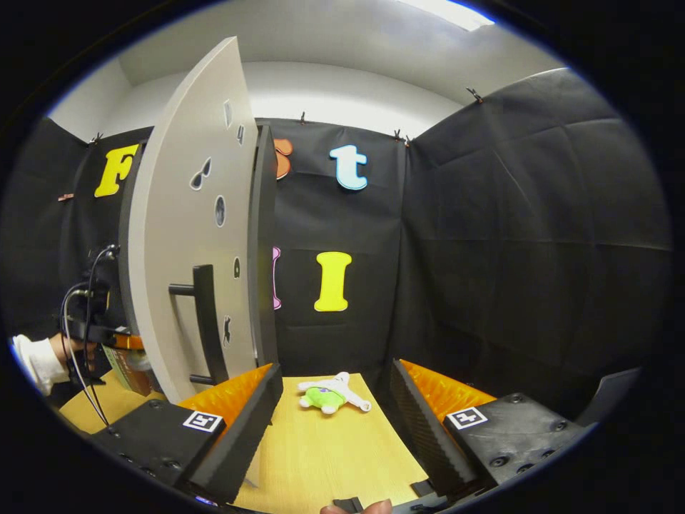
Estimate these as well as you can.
1. the point at 377,274 or the point at 206,121 nearer to camera
The point at 206,121.
2. From the camera, how far is the point at 449,320?
728 millimeters.
3. what is distance between the point at 472,321 and the point at 449,320
112 millimeters.
4. Camera-to-point at 249,345 range?
392 millimeters.
5. Is the point at 472,321 less than 500 millimeters from the camera? (yes/no)
No.
